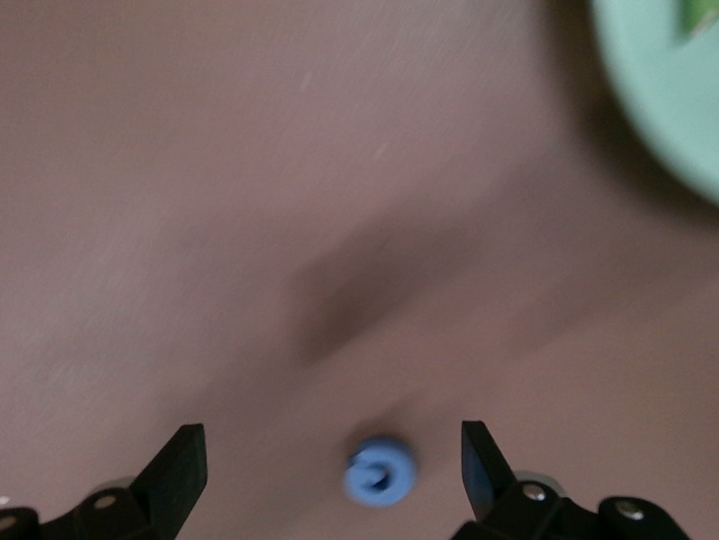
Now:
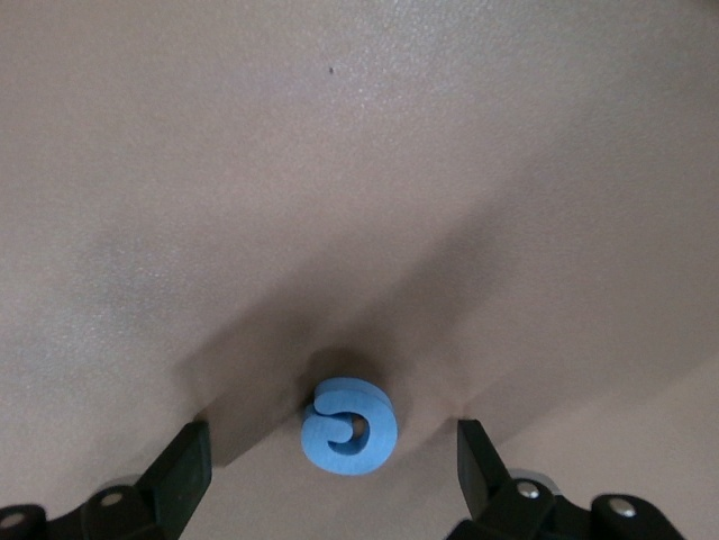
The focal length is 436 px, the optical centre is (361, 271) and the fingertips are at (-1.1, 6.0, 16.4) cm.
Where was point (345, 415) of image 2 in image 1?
[375, 468]
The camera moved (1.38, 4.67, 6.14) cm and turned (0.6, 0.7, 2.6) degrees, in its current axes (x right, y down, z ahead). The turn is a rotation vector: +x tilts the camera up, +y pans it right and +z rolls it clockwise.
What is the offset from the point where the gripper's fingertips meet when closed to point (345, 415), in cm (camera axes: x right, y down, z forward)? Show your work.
Match in image 1: (375, 468)
Lens distortion: small
Corrected for the turn = (375, 468) rotated by (-0.6, -0.7, -2.6) degrees = (379, 473)
Disparity in y = 473 - 415 = 58 px
Pixels from centre = 473 - 271 = 202 px
Depth = (focal length × move down - pixels from centre × move ahead) / disparity = (436 × 4.67 - 202 × 6.14) / 58 = (2036.12 - 1240.28) / 58 = 795.84 / 58 = 13.7 cm
Right of the camera = (x - centre x) × depth / focal length = (345 - 361) × 13.7 / 436 = -0.5 cm
Down from the camera = (y - centre y) × depth / focal length = (415 - 271) × 13.7 / 436 = 4.5 cm
From the fingertips = (right, down, depth) - fingertips = (-0.5, 4.5, 13.7) - (-1.1, 6.0, 16.4) = (0.6, -1.5, -2.7) cm
Would the fingertips close on that exact spot? maybe
